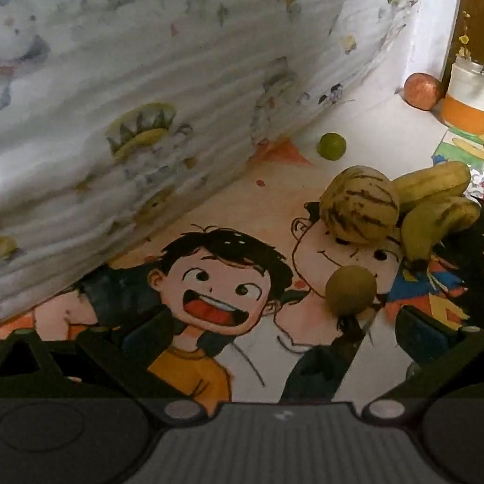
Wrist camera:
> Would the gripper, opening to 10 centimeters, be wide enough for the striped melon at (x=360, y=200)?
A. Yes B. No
A
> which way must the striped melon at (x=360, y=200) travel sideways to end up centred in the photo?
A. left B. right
A
